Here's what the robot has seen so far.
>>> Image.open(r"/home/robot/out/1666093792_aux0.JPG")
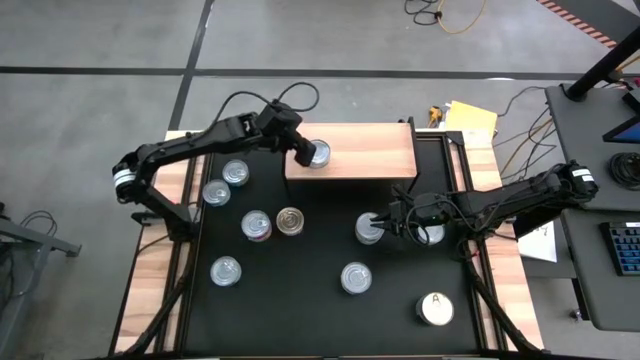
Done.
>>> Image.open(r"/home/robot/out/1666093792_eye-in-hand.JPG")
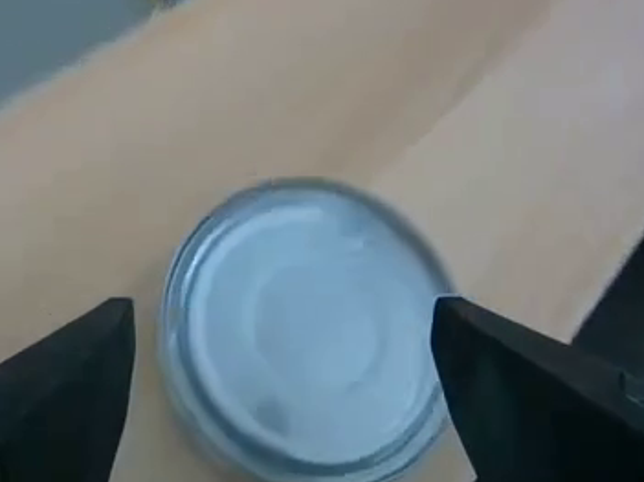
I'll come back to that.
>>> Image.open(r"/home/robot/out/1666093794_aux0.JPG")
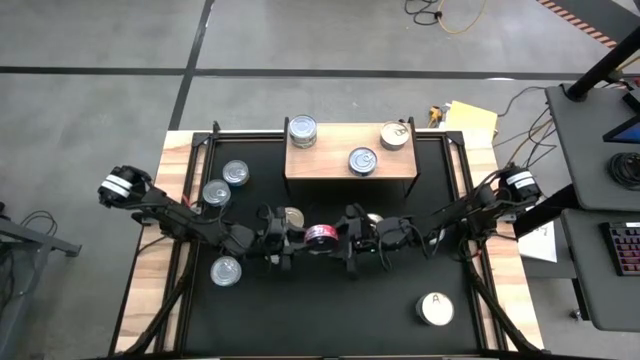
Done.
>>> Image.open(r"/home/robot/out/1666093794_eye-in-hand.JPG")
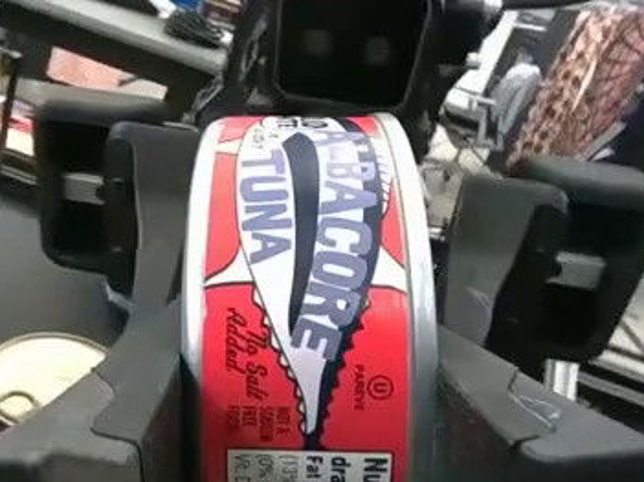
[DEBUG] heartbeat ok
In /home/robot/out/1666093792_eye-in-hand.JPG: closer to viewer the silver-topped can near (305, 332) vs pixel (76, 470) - pixel (76, 470)
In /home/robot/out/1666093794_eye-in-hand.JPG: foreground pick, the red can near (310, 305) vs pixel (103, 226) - the red can near (310, 305)
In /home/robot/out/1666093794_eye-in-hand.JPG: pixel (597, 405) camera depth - 0.649 m
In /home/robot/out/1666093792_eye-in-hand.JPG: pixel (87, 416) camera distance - 0.073 m
